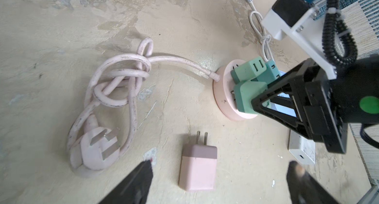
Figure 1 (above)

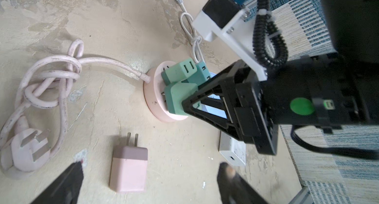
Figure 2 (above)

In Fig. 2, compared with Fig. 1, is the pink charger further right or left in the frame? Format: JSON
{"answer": "left"}
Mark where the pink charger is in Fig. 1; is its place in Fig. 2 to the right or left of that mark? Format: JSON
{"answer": "left"}
